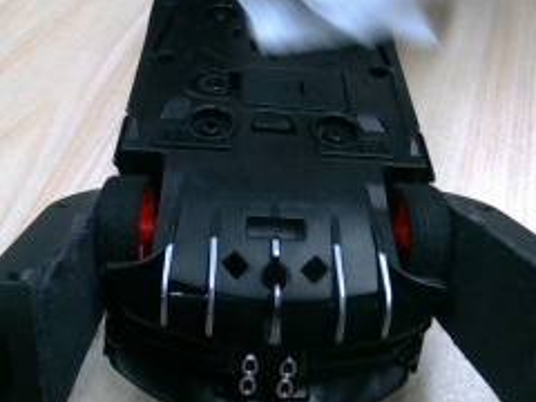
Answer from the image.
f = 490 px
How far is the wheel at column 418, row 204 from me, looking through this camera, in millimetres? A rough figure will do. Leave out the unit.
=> 83
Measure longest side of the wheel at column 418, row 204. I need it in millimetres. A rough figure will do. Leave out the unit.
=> 16
